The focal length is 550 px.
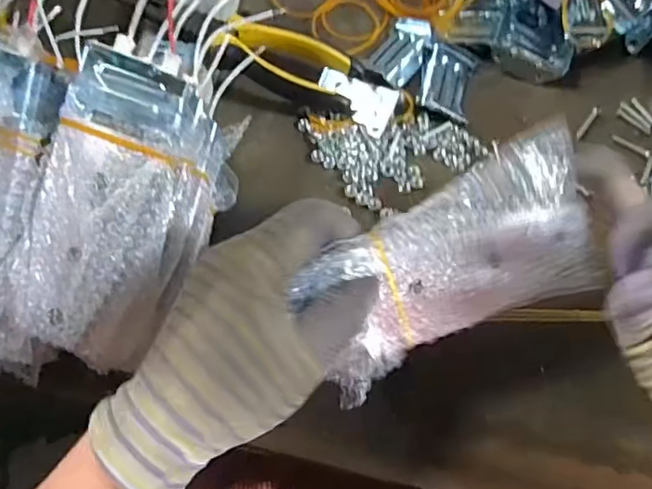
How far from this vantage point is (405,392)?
0.33 metres

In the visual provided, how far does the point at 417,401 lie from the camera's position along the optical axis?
0.33m

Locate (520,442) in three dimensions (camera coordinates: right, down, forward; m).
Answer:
(0.116, 0.118, 0.330)

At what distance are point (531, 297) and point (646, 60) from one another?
0.26m

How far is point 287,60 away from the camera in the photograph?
0.41 metres

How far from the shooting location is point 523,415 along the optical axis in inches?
13.25

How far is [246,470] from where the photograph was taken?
42.9 centimetres

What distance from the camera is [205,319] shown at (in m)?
0.23

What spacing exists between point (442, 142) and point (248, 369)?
245 mm

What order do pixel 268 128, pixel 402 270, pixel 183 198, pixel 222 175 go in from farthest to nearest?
pixel 268 128 → pixel 222 175 → pixel 183 198 → pixel 402 270

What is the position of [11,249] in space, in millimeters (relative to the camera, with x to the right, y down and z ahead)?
(-167, 3, 294)

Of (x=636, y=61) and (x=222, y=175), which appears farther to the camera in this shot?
(x=636, y=61)

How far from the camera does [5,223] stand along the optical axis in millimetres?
289

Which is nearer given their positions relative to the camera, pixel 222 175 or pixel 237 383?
pixel 237 383

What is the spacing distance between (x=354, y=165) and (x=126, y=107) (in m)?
0.17

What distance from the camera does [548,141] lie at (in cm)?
25.5

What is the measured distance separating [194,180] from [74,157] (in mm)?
67

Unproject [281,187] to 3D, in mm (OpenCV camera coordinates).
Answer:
(-32, -40, 391)

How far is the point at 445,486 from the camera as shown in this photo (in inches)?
12.42

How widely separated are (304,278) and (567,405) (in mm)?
195

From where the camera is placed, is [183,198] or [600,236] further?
[183,198]

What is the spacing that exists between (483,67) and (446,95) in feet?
0.15

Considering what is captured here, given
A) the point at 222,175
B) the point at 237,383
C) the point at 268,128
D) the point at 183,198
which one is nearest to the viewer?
the point at 237,383
